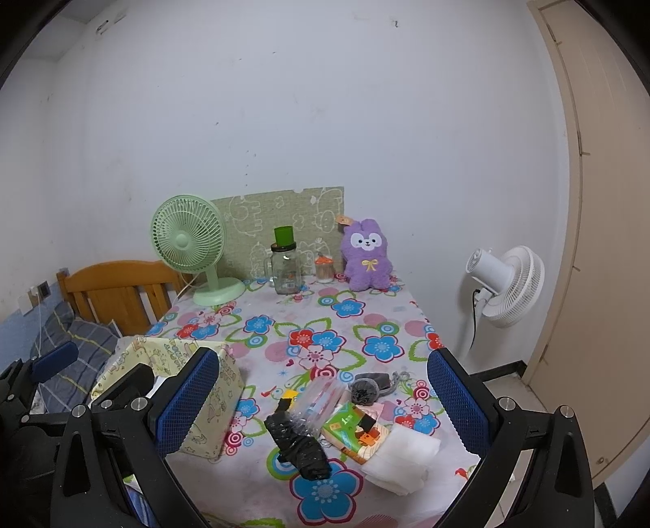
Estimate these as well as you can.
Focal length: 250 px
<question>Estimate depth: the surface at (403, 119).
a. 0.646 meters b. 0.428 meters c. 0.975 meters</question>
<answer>a.</answer>
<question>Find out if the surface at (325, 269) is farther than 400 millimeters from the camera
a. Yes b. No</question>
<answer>a.</answer>
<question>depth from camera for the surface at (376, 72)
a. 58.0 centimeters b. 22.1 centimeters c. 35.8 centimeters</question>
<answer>a.</answer>
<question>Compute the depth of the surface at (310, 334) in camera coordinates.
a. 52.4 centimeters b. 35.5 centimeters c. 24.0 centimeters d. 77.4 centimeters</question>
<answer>a.</answer>
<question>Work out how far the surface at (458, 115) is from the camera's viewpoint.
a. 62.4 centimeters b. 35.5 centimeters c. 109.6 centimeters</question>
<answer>a.</answer>
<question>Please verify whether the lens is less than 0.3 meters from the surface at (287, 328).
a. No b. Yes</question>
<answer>a.</answer>
